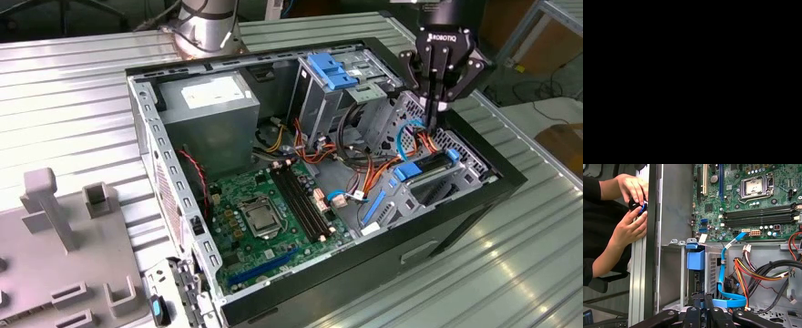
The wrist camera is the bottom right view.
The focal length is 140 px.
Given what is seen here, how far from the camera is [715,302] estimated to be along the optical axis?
16.2 centimetres

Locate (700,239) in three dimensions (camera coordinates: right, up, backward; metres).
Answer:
(0.018, 0.019, -0.304)

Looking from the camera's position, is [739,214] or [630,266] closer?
[739,214]

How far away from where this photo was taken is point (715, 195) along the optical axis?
13.95 inches

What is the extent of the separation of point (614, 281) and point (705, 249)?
1.817 metres

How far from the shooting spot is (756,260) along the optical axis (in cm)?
30.7

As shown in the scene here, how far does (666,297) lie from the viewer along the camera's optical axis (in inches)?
10.61

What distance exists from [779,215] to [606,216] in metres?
0.748

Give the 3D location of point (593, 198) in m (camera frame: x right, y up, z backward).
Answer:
(-0.442, 0.222, -0.602)

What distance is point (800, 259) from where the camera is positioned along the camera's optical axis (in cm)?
24.3

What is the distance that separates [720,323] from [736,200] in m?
0.302

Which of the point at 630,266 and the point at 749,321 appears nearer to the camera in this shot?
the point at 749,321

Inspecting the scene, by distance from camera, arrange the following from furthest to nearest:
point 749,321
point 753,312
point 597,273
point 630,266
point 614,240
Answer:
1. point 630,266
2. point 597,273
3. point 614,240
4. point 753,312
5. point 749,321

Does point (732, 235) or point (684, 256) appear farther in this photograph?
point (732, 235)

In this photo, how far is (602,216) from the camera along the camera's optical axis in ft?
2.192

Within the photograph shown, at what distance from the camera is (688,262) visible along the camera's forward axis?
214mm

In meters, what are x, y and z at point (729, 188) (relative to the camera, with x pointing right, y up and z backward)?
(0.092, 0.148, -0.337)

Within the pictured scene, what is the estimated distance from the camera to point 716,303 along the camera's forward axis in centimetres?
16.2

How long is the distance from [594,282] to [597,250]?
32.3 centimetres

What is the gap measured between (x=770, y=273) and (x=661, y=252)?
228 mm

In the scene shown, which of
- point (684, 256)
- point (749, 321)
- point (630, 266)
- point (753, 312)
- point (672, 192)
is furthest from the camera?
point (630, 266)

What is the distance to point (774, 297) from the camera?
0.289 m

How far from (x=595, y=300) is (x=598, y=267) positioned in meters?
0.809
